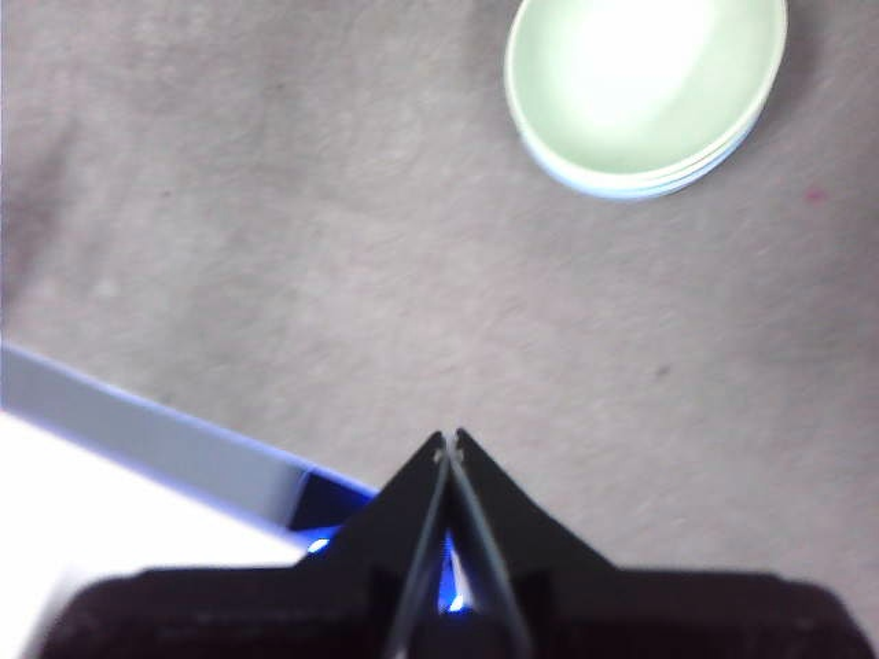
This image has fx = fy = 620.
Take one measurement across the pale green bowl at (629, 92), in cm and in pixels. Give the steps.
True span ~ 13.3 cm
Edges: (507, 96), (767, 96)
Span in pixels = 767 - 507 = 260 px
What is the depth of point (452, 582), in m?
0.15
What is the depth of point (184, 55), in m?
0.50
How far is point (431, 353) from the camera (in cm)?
41.4
